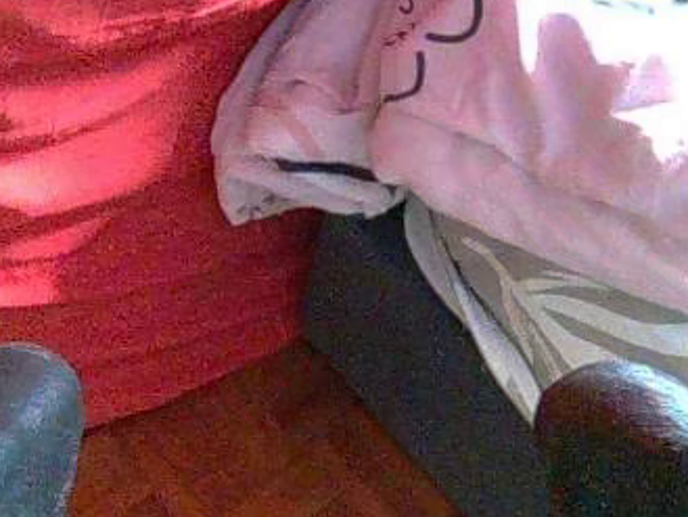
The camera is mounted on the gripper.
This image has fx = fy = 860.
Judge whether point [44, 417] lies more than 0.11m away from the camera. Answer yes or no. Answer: No
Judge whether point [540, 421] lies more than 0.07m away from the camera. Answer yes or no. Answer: Yes
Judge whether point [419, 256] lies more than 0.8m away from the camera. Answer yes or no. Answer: No
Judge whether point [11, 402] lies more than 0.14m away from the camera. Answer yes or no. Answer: No
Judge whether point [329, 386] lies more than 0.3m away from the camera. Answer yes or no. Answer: Yes
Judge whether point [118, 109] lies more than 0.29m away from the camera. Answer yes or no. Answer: Yes
